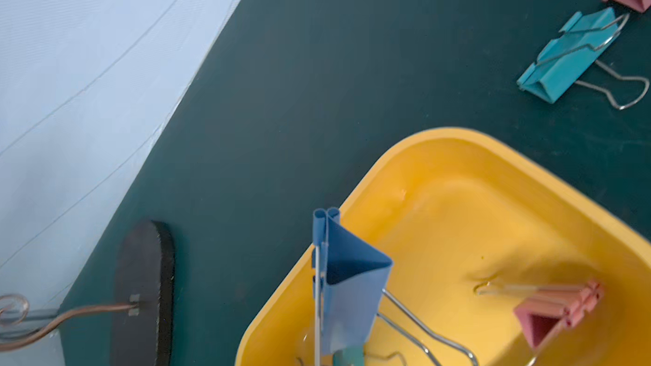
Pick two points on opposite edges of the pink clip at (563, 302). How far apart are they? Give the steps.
Actual span ~ 5.1 cm
Edges: (522, 330), (597, 281)
Apparent span = sqrt((597 - 522)**2 + (330 - 281)**2) = 90 px
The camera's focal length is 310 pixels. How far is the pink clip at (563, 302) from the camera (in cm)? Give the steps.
Depth = focal length * actual span / apparent span = 310 * 5.1 / 90 = 17.6 cm
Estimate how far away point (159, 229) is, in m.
0.42
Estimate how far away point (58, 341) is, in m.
0.59
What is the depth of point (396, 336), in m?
0.24
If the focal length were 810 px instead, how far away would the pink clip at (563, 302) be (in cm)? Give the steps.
Depth = focal length * actual span / apparent span = 810 * 5.1 / 90 = 45.9 cm
